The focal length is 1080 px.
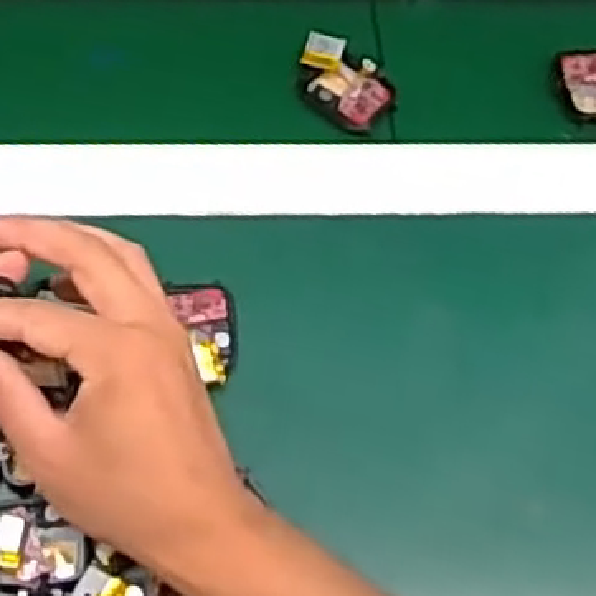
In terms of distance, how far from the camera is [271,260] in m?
0.521

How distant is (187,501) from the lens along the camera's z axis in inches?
15.36

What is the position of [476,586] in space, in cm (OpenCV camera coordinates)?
(7.4, 12.4, 48.5)

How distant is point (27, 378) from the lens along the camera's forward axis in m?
0.405

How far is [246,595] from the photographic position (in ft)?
1.284

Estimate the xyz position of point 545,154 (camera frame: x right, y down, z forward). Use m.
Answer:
(0.125, -0.075, 0.581)

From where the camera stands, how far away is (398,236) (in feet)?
1.791

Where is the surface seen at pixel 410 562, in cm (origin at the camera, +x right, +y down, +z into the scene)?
(4.7, 11.4, 48.4)

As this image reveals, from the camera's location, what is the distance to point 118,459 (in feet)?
1.262

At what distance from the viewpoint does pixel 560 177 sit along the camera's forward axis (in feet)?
1.872

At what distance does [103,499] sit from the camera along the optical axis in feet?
1.271

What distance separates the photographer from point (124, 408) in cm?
38.2
